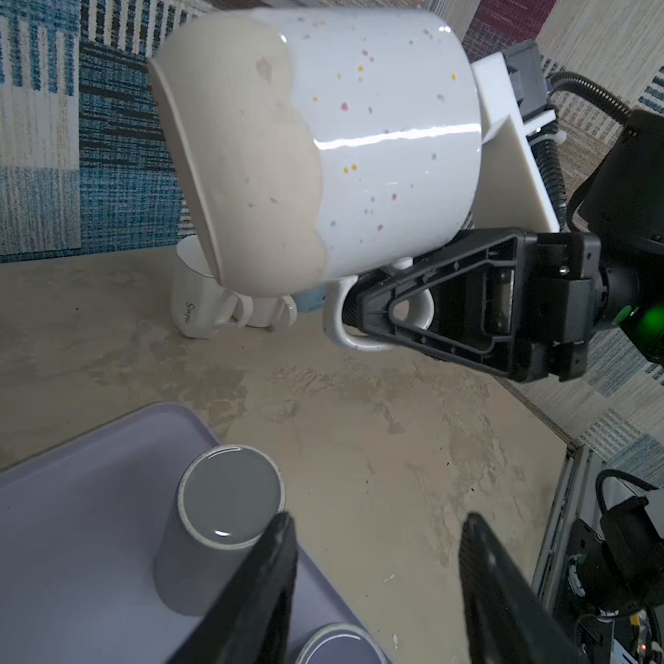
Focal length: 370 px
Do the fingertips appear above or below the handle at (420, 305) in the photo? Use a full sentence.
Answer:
The fingertips appear below the handle at (420, 305) in the photo.
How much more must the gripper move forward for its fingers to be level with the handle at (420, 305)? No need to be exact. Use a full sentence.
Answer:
The forward offset of the handle at (420, 305) from the gripper's fingertips along the tool axis is 10 centimetres.
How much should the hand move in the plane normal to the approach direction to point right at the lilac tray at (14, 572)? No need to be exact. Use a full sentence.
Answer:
To line the gripper up with the lilac tray at (14, 572) in its own frame, it should move 27 centimetres left and 19 centimetres down.
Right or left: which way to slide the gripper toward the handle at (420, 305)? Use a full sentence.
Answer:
Compared with the jaws, the handle at (420, 305) is off to the right.
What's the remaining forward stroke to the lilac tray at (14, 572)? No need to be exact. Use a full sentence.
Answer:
The lilac tray at (14, 572) lies ahead of the gripper tips, along the gripper axis, by 11 centimetres.
